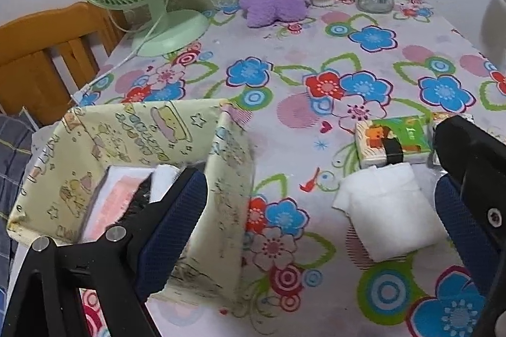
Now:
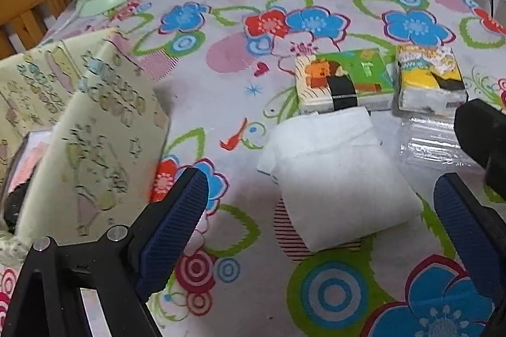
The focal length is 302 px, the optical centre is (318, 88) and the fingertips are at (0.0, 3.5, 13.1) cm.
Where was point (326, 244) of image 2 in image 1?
[383, 258]
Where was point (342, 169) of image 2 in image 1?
[394, 207]
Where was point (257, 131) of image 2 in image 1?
[328, 178]
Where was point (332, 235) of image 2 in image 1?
[389, 251]
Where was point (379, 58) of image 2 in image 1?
[419, 123]
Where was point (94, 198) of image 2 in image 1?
[226, 230]
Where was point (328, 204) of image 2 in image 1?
[386, 230]
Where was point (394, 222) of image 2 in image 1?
[428, 243]
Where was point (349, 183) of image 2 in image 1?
[399, 216]
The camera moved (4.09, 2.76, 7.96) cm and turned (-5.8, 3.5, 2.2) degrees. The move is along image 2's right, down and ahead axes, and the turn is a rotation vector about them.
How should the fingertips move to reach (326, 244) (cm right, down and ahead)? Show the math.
Same point in image 1: (383, 258)
Lens distortion: too large to triangulate
Depth by eye ~ 14.9 cm
Right of the camera ~ 0.4 cm
Down from the camera ~ 8.5 cm
From the fingertips = (right, down, depth) - fingertips = (0.4, 8.5, 14.9) - (0.0, 3.5, 13.1) = (0.4, 5.0, 1.8) cm
Between the fingers? no
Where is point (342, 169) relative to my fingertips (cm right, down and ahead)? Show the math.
Same point in image 1: (394, 207)
Lens distortion: too large to triangulate
Depth by eye ~ 17.3 cm
Right of the camera ~ 1.4 cm
Down from the camera ~ 4.8 cm
From the fingertips = (right, down, depth) - fingertips = (1.4, 4.8, 17.3) - (0.0, 3.5, 13.1) = (1.4, 1.3, 4.2) cm
Between the fingers? no
